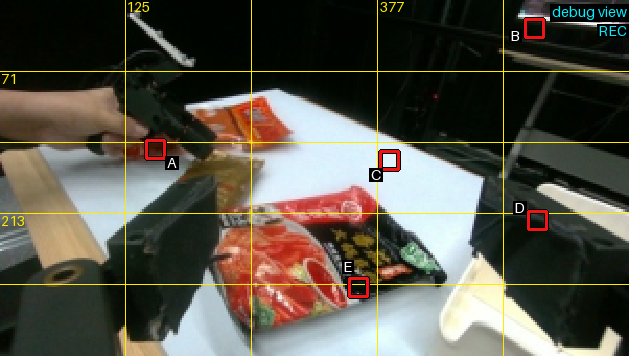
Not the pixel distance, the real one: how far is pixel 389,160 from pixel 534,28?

My estimate is 1638 mm.

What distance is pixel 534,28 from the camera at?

The camera is 1622 mm from pixel 534,28.

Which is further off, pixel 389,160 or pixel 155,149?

Pixel 389,160 is the more distant one.

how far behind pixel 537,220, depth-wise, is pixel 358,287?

About 204 mm.

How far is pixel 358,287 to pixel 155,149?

353 mm or so.

